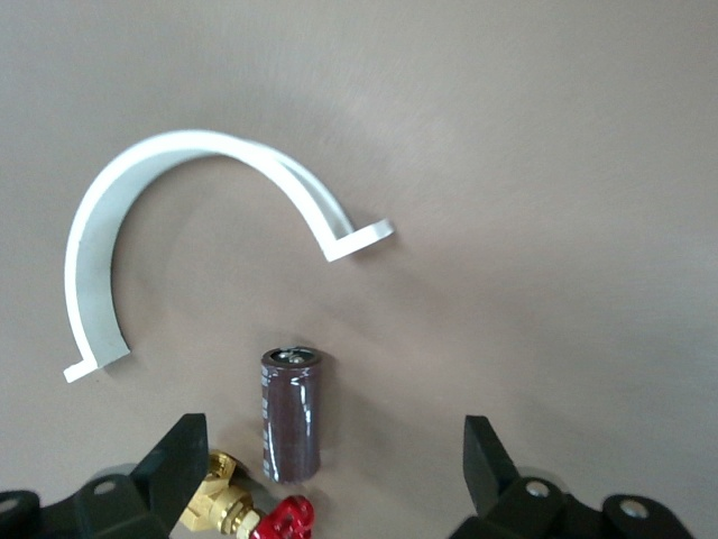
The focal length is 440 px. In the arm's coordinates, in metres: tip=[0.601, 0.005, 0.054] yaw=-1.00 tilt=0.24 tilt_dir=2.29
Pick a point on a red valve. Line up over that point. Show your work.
Red valve: pixel (290, 521)
Spot straight below the gripper: (370, 381)
Error right in the image: about -0.036 m
Error up in the image: about -0.066 m
Image right, in the arm's axes = (cos(yaw), sin(yaw)) = (cos(-1.00), sin(-1.00)) = (0.540, -0.841)
Image up, in the arm's axes = (-sin(yaw), cos(yaw)) = (0.841, 0.540)
Move = error right * image right + error up * image up = -0.036 * (0.540, -0.841) + (-0.066) * (0.841, 0.540) = (-0.075, -0.005) m
Target = tip + move = (0.601, 0.005) + (-0.075, -0.005) = (0.526, 0.000) m
Length of the move = sqrt((-0.075)^2 + (-0.005)^2) = 0.075 m
Lined up already (within 0.02 m)? 0.075 >= 0.02, so no
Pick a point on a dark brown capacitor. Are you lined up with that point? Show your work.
Dark brown capacitor: pixel (290, 370)
Spot straight below the gripper: (370, 381)
Error right in the image: about -0.034 m
Error up in the image: about 0.012 m
Image right, in the arm's axes = (cos(yaw), sin(yaw)) = (cos(-1.00), sin(-1.00)) = (0.540, -0.841)
Image up, in the arm's axes = (-sin(yaw), cos(yaw)) = (0.841, 0.540)
Move = error right * image right + error up * image up = -0.034 * (0.540, -0.841) + 0.012 * (0.841, 0.540) = (-0.008, 0.035) m
Target = tip + move = (0.601, 0.005) + (-0.008, 0.035) = (0.593, 0.040) m
Length of the move = sqrt((-0.008)^2 + 0.035^2) = 0.036 m
Lined up (within 0.02 m)? 0.036 >= 0.02, so no
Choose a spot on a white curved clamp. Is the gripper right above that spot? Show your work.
White curved clamp: pixel (118, 185)
Spot straight below the gripper: (370, 381)
Error right in the image: about -0.127 m
Error up in the image: about 0.103 m
Image right, in the arm's axes = (cos(yaw), sin(yaw)) = (cos(-1.00), sin(-1.00)) = (0.540, -0.841)
Image up, in the arm's axes = (-sin(yaw), cos(yaw)) = (0.841, 0.540)
Move = error right * image right + error up * image up = -0.127 * (0.540, -0.841) + 0.103 * (0.841, 0.540) = (0.018, 0.162) m
Target = tip + move = (0.601, 0.005) + (0.018, 0.162) = (0.619, 0.167) m
Length of the move = sqrt(0.018^2 + 0.162^2) = 0.163 m
Lined up (within 0.02 m)? 0.163 >= 0.02, so no
